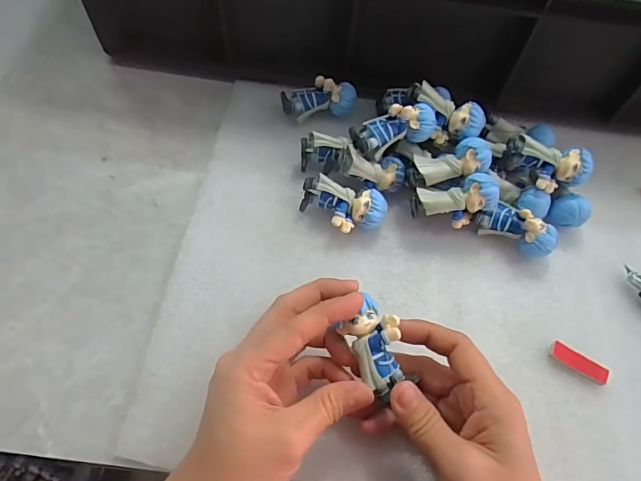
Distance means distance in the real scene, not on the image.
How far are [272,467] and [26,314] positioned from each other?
0.201 meters

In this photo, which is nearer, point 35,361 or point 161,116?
point 35,361

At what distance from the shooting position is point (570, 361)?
29.3 cm

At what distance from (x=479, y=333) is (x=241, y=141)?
0.784ft

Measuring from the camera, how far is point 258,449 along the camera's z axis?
211mm

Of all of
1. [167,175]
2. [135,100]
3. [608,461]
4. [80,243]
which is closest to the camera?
[608,461]

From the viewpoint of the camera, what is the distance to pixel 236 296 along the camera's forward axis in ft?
1.000

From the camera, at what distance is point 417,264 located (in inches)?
12.90

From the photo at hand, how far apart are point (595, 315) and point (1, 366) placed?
1.306 feet

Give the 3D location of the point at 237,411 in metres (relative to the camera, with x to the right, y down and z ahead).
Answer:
(-0.040, 0.083, 0.215)

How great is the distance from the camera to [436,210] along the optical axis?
0.318 m

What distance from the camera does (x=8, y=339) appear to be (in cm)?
28.8

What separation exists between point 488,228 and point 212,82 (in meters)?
0.269

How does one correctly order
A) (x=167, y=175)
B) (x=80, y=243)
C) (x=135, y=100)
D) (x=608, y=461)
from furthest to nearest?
(x=135, y=100)
(x=167, y=175)
(x=80, y=243)
(x=608, y=461)

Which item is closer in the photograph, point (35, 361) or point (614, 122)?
point (35, 361)

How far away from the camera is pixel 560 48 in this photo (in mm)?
392

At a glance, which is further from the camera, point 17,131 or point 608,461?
point 17,131

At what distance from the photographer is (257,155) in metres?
0.367

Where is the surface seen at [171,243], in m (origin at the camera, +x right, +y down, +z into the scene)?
(-0.109, 0.002, 0.326)

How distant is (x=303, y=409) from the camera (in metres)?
0.228

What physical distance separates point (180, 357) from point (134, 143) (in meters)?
0.191

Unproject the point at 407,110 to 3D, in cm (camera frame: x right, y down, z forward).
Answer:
(6.2, -9.2, 31.4)

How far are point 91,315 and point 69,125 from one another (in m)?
0.178
